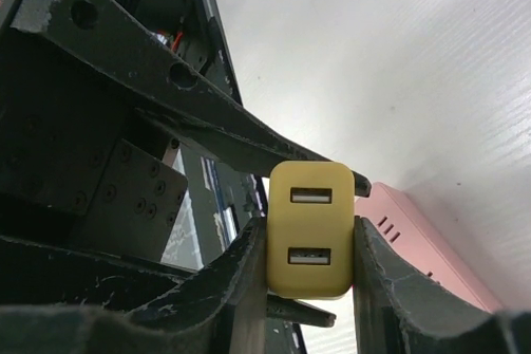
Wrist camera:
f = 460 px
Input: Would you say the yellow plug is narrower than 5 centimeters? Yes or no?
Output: Yes.
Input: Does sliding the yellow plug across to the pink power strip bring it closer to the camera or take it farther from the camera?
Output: Farther.
